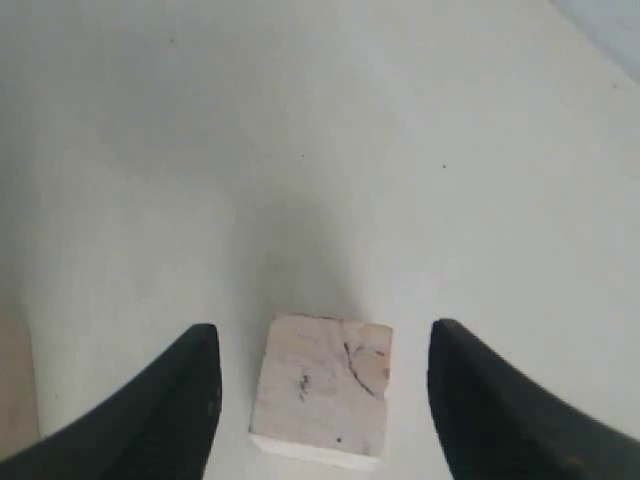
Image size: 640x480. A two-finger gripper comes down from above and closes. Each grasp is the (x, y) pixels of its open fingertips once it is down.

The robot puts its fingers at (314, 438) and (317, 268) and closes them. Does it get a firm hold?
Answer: No

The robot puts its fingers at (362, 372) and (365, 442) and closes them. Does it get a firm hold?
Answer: No

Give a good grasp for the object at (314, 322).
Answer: [[238, 385], [411, 414]]

